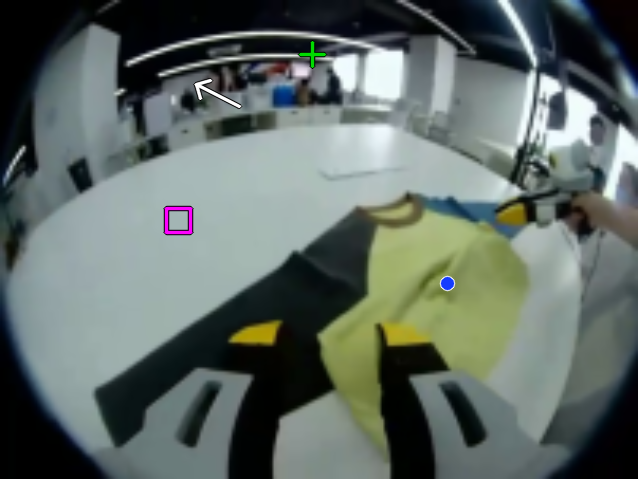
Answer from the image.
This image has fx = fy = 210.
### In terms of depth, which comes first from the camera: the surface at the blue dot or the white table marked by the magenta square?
the surface at the blue dot

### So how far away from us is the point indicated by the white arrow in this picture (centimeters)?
about 373.6cm

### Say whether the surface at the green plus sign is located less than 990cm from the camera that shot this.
yes

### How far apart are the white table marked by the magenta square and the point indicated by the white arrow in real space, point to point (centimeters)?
about 615.3cm

